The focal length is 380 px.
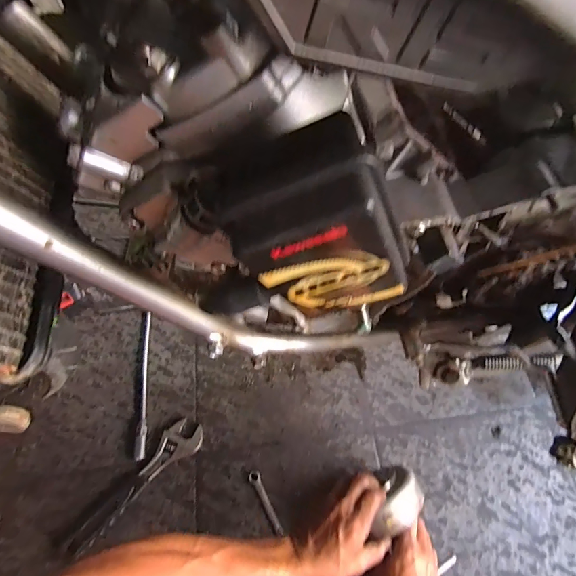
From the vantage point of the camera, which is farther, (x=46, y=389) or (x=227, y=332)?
(x=46, y=389)

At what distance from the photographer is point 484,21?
0.112 metres

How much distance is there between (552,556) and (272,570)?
431 mm

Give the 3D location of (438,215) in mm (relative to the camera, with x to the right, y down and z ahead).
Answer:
(96, -46, 238)

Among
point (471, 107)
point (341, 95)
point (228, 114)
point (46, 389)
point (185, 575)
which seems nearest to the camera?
point (228, 114)

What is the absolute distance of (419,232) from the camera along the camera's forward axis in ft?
0.808

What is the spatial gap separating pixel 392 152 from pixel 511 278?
145 millimetres

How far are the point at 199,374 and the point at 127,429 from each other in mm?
145

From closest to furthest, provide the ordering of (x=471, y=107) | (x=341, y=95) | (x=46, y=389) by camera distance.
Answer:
(x=341, y=95), (x=471, y=107), (x=46, y=389)

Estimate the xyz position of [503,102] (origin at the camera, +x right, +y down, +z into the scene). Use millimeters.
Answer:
(179, -154, 308)

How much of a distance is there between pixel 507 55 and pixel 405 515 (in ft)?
1.753

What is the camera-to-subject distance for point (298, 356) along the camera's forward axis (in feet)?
2.314

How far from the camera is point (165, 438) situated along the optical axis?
0.634 meters

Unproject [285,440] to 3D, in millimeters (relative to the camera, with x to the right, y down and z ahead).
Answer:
(-4, 256, 641)

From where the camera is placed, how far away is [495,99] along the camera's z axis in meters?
0.312

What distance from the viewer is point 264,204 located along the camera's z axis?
14.7 centimetres

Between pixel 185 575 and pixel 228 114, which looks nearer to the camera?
pixel 228 114

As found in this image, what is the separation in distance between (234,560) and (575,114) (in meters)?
0.514

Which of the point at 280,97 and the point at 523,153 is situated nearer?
the point at 280,97

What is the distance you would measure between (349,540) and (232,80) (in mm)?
481

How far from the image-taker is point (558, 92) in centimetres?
30.7

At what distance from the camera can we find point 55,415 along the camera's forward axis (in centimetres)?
66.3

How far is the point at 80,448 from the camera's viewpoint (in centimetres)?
64.1
